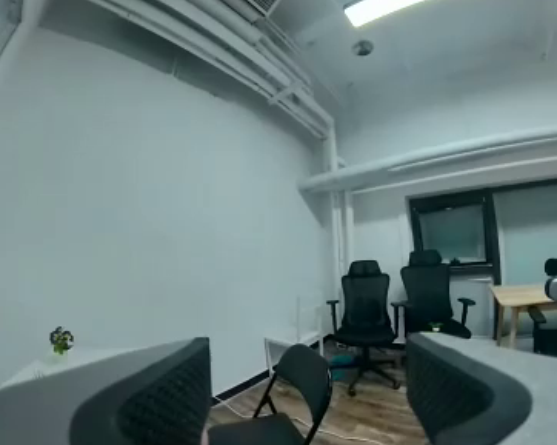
> Need to know the nearer one: the spot at (511,328) or the spot at (277,427).
spot at (277,427)
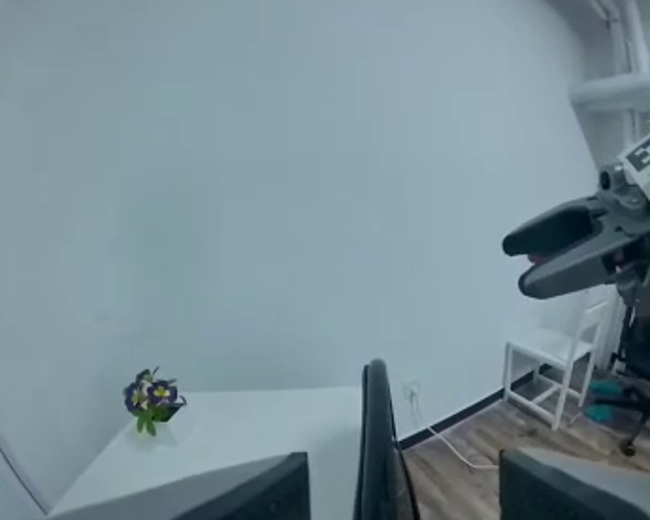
> Need to know the nearer one: the spot at (432,127) or the spot at (511,170).
spot at (432,127)
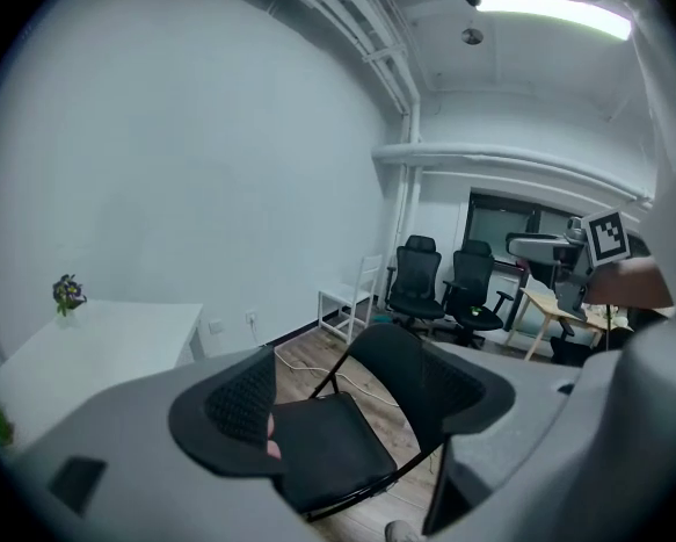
> Need to know the nearer one: the spot at (217,262) or the spot at (351,384).
spot at (217,262)
